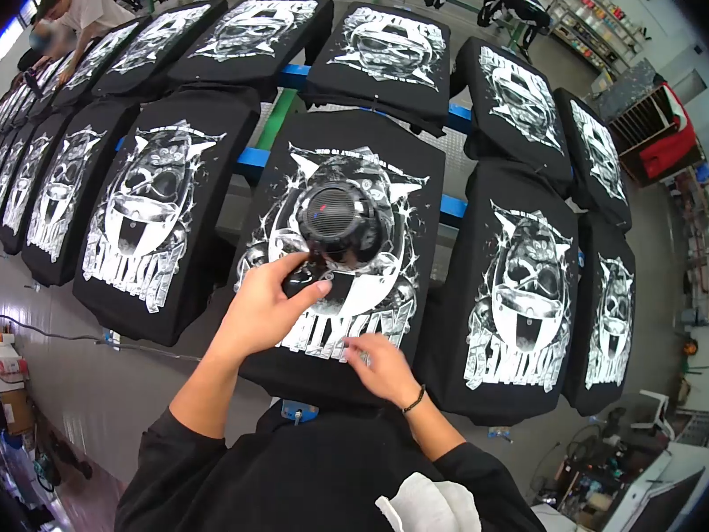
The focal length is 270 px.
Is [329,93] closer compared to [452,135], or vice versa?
[329,93]

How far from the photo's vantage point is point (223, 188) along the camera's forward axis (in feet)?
1.93

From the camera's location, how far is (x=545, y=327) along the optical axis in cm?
57.8

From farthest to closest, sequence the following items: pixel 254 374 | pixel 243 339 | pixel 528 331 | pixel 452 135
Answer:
1. pixel 452 135
2. pixel 528 331
3. pixel 254 374
4. pixel 243 339

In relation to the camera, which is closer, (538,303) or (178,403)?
(178,403)

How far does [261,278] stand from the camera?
0.869ft

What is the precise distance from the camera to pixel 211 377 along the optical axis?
24.0cm

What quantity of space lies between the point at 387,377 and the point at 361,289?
0.20 metres

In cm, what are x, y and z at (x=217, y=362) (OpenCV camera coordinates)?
(-13.9, 9.8, 24.0)

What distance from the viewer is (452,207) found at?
0.66 metres

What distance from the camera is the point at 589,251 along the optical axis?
686 millimetres

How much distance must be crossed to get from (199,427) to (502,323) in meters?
0.63

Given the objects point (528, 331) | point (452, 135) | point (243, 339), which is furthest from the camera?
point (452, 135)

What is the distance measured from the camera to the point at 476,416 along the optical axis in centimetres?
54.0

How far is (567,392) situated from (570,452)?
1.88m

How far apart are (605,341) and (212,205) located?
1.26m

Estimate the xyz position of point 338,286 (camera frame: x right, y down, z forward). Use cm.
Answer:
(-3.1, 4.0, 53.8)

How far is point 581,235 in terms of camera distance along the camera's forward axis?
2.342 feet

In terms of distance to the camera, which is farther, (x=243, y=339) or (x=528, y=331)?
(x=528, y=331)

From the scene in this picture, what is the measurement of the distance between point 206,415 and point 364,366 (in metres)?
0.24

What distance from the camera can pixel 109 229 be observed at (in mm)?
485

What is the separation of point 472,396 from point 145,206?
90.1 centimetres

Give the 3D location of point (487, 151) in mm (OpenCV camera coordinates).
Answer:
(385, -331, 669)
